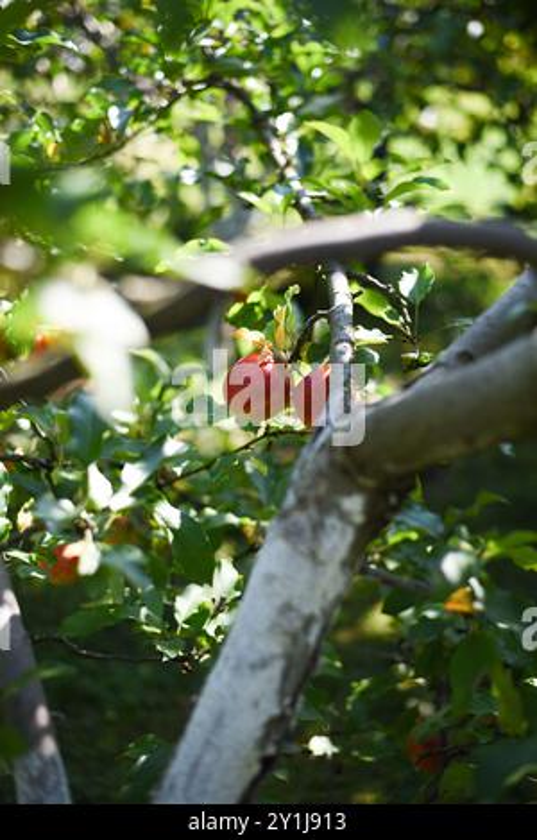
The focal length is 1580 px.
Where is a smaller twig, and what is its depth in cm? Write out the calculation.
Location: (117, 658)
Endpoints: (33, 642), (192, 665)
Span in the image = sqrt((192 - 33)**2 + (665 - 642)**2) = 161 px
True span ~ 16.1 cm
Distance = focal length * true span / span in the image = 1580 * 16.1 / 161 = 158.0 cm
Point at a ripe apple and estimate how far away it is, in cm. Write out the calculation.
Location: (256, 387)
Endpoints: (240, 420), (272, 353)
Span in the image = sqrt((272 - 240)**2 + (420 - 353)**2) = 74 px
True span ~ 7.4 cm
Distance = focal length * true span / span in the image = 1580 * 7.4 / 74 = 158.0 cm
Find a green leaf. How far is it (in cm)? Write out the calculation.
Location: (471, 668)
Endpoints: (453, 713), (484, 633)
Span in the image = sqrt((484 - 453)**2 + (713 - 633)**2) = 86 px
True span ~ 7.5 cm
Distance = focal length * true span / span in the image = 1580 * 7.5 / 86 = 137.8 cm
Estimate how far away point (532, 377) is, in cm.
111.6
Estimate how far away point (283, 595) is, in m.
1.210
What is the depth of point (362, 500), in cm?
122.6
